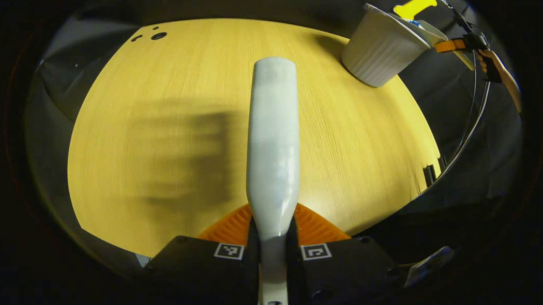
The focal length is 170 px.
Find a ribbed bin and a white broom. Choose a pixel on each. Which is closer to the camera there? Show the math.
Ribbed bin: pixel (380, 51), depth ≈ 32.1 cm
White broom: pixel (273, 136), depth ≈ 10.9 cm
Depths: 10.9 < 32.1
Answer: white broom
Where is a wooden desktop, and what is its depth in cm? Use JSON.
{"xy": [161, 95], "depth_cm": 26.0}
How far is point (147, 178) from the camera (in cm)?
18.9
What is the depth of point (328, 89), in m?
0.375
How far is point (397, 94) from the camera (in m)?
0.484
